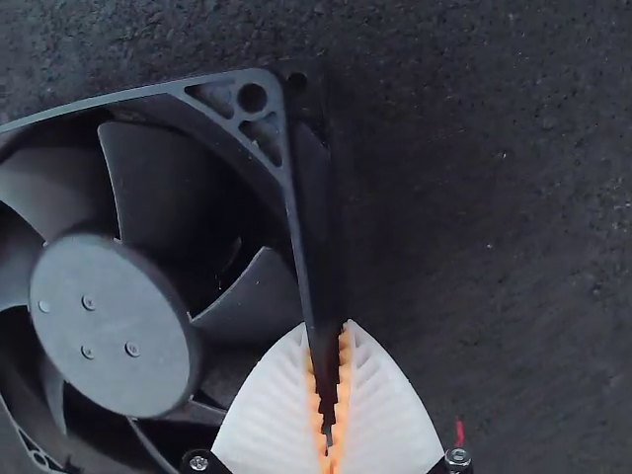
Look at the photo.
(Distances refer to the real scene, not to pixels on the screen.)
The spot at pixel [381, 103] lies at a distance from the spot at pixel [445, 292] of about 4.6 centimetres.
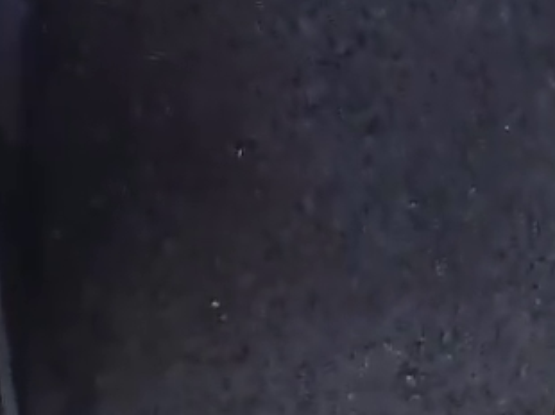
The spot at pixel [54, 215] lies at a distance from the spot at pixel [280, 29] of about 3.9 centimetres.
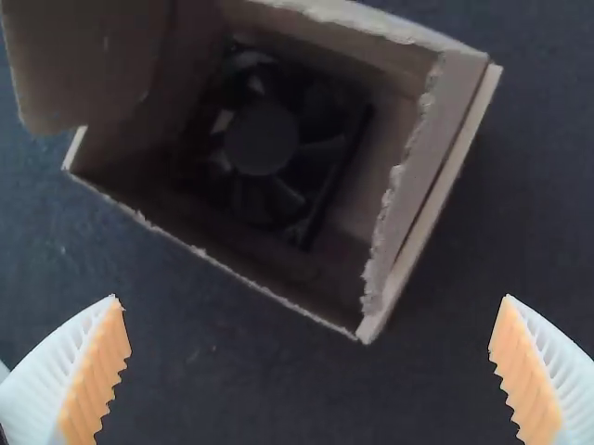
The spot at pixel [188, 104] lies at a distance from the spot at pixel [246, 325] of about 14.0 centimetres.
